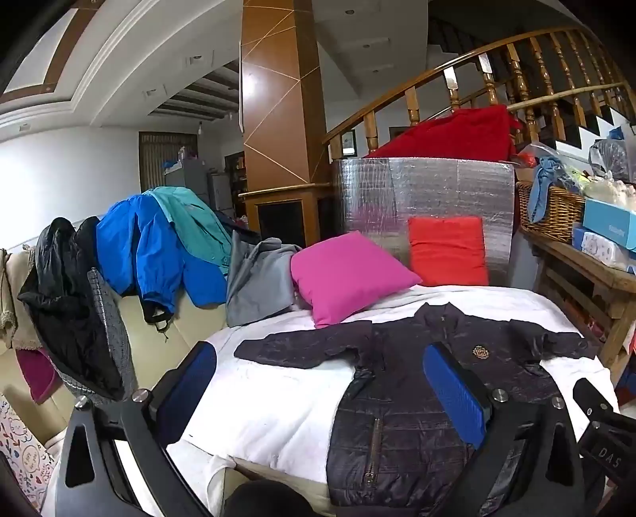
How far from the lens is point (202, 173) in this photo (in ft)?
13.354

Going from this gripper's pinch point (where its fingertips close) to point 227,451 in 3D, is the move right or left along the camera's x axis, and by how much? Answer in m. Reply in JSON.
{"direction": "left", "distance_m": 0.177}

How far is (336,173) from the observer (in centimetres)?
125.0

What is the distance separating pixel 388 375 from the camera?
497mm

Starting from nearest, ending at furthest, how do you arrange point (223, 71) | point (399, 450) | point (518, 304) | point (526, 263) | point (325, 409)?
1. point (399, 450)
2. point (325, 409)
3. point (518, 304)
4. point (526, 263)
5. point (223, 71)

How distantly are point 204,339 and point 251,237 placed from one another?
52.4 cm

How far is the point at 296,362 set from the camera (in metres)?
0.577

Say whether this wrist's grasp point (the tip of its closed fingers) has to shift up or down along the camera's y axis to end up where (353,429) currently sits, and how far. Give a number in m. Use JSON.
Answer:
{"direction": "down", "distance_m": 0.251}

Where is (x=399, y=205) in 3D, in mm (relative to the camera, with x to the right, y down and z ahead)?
(427, -355, 1207)

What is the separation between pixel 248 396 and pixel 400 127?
14.617 ft

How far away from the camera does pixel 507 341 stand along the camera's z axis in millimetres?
500

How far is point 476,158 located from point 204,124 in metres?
5.456

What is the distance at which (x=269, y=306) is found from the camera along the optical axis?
0.832 m

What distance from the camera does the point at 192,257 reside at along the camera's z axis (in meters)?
0.753

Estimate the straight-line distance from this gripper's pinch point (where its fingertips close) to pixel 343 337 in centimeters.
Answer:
44.3

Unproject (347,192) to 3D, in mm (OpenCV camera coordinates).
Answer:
(157, -433, 1269)

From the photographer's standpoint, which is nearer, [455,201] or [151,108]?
[455,201]

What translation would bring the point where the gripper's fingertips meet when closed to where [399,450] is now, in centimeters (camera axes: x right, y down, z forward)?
(13.7, 26.5, 18.6)

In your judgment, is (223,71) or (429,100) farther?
(429,100)

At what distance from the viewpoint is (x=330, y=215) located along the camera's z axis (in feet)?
4.400

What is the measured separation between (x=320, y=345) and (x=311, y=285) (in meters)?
0.267

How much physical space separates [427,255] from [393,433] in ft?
2.958

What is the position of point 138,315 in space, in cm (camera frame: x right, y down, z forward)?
(-50.2, 11.8, 54.2)

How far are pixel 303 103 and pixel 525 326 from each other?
1.278 metres

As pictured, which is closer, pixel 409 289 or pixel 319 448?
pixel 319 448

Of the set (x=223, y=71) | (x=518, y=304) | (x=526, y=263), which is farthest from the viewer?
(x=223, y=71)

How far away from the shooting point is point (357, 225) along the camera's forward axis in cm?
132.5
